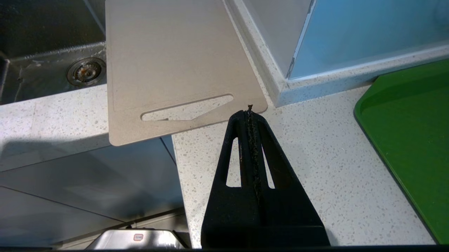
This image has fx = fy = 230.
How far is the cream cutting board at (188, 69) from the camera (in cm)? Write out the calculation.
True size ≈ 25.3 cm
Edges: (107, 73), (251, 67)
Size in pixels = √((251 − 107)² + (73 − 67)²) = 144 px
Distance from the camera = focal length × true size / size in pixels = 230 × 25.3 / 144 = 40.4 cm
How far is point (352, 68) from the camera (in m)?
0.334
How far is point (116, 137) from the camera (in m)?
0.339
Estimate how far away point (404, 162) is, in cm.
30.7
